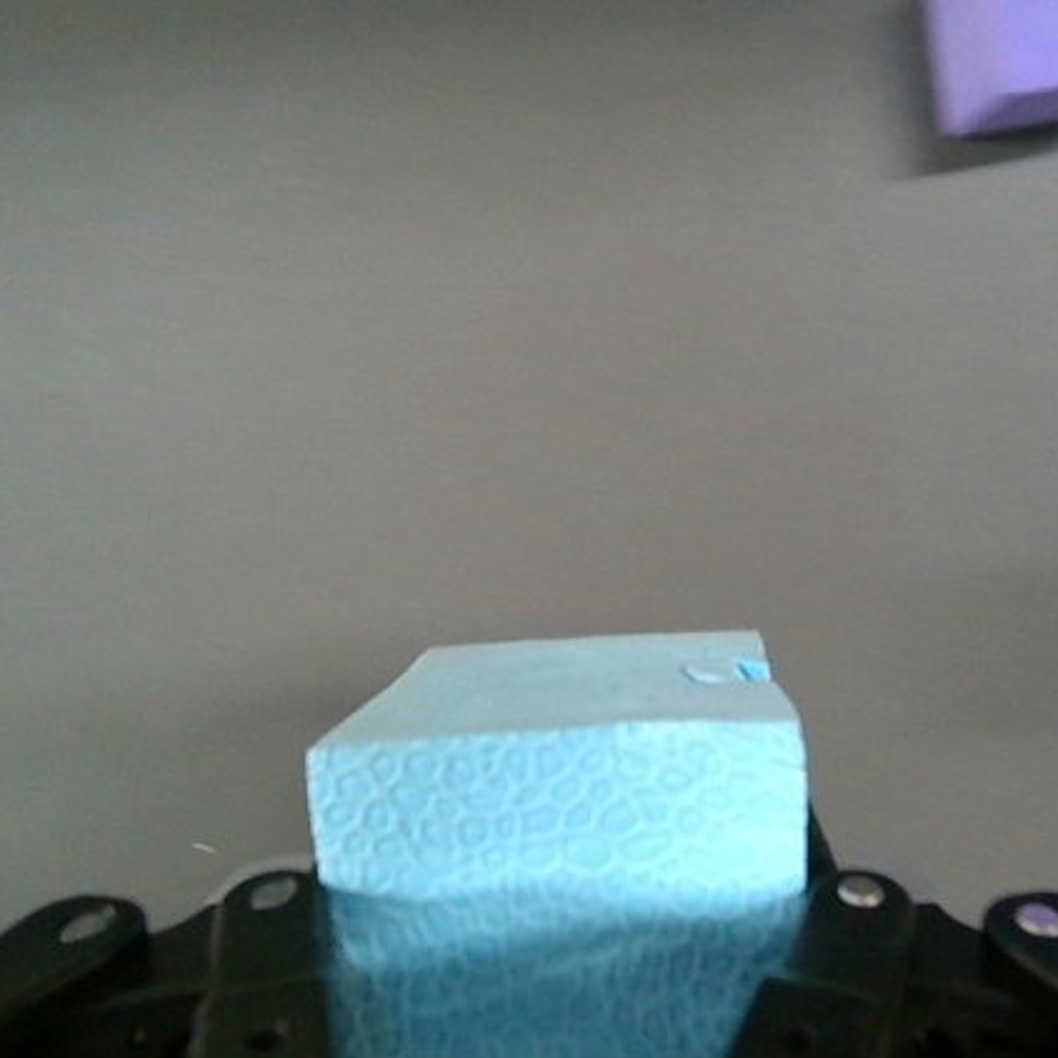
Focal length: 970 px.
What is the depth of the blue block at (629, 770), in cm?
11.6
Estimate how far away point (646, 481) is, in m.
0.386
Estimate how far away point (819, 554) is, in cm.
38.8
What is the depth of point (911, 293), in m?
0.376
